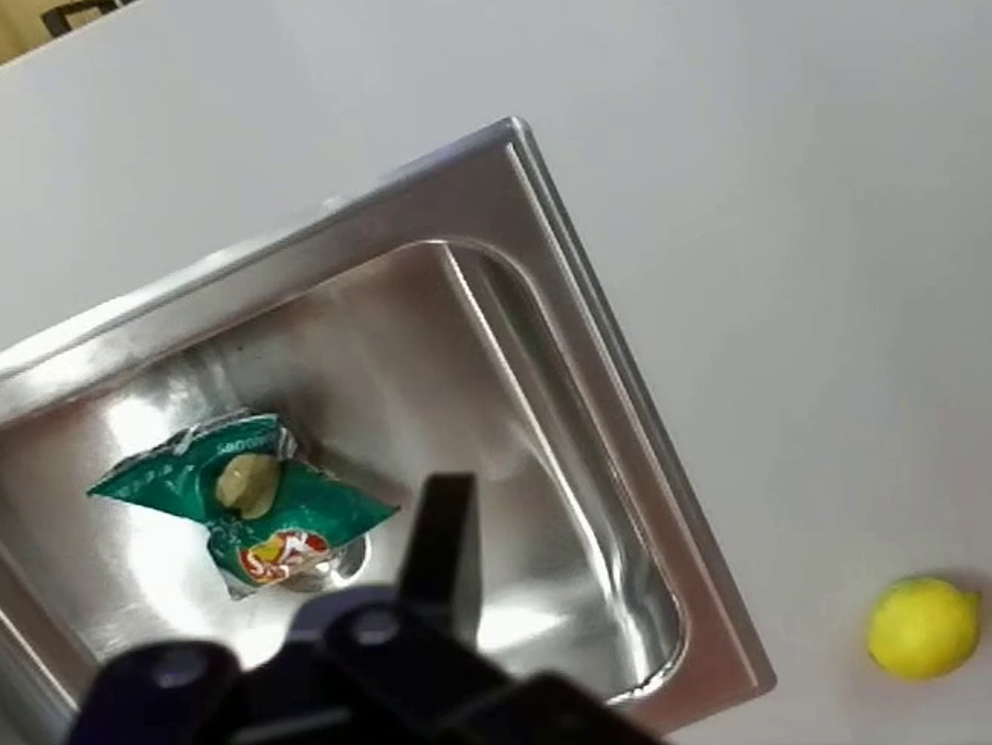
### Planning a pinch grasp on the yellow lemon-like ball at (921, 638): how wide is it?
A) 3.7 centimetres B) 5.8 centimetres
B)

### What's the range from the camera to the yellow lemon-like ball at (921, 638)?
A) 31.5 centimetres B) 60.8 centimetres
B)

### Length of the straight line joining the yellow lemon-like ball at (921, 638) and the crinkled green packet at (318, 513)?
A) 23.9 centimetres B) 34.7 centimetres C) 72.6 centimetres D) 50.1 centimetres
B)

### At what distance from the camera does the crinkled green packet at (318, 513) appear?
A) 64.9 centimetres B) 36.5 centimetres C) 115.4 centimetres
A)

